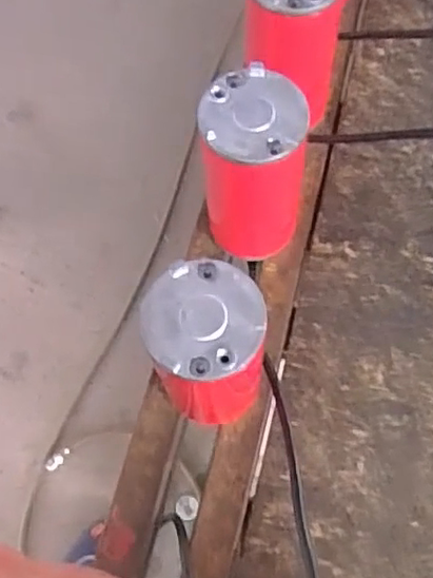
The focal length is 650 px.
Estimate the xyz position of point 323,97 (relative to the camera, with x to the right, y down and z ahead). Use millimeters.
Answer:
(108, -190, 645)

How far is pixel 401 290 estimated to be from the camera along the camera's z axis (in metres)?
0.573

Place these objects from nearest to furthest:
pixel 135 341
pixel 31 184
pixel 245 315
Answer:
pixel 245 315
pixel 135 341
pixel 31 184

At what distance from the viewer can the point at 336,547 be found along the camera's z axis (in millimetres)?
499

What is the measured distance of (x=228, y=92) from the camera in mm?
455

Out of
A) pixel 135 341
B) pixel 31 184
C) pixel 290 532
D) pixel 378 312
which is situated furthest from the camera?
pixel 31 184

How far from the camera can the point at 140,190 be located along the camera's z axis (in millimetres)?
1601

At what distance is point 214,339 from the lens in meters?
0.388

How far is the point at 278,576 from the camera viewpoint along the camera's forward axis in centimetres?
49.2

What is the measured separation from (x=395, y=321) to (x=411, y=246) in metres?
0.075

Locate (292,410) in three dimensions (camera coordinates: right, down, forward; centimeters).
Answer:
(6.4, 10.2, 54.1)

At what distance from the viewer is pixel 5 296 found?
1.491 m

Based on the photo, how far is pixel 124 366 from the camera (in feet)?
4.574

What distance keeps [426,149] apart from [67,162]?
3.962ft

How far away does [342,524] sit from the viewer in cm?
50.5

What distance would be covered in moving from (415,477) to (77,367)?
101.4 cm

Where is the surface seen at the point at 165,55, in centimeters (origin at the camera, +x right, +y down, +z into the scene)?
(-13.8, -64.3, 180.4)

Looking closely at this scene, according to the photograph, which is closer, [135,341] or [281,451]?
[281,451]

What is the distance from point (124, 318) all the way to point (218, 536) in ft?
3.189

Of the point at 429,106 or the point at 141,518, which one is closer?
the point at 141,518

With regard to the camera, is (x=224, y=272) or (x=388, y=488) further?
(x=388, y=488)

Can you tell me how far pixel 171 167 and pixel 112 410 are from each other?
2.032ft

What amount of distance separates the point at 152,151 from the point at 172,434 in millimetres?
1227
